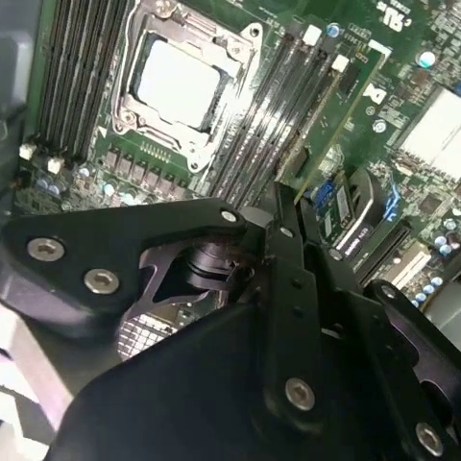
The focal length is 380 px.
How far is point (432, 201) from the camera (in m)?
0.26
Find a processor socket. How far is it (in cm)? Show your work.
Position in the image: (186, 69)
Opposite edges: (118, 70), (240, 101)
Size in pixels = √((240 − 118)² + (101 − 70)²) = 126 px
True size ≈ 7.7 cm
Depth = focal length × true size / size in pixels = 380 × 7.7 / 126 = 23.2 cm
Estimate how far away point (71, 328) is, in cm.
6.7
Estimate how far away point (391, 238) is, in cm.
27.1
